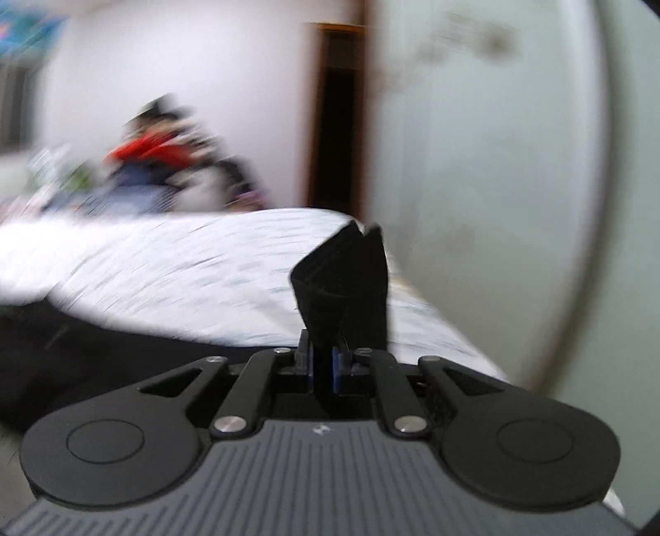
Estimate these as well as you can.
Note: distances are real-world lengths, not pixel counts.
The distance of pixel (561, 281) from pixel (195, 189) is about 2.40 m.
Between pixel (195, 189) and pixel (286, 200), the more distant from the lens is pixel (286, 200).
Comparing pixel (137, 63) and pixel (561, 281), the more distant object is pixel (137, 63).
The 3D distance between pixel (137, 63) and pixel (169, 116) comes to 0.95 m.
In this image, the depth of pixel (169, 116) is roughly 2.22 m.
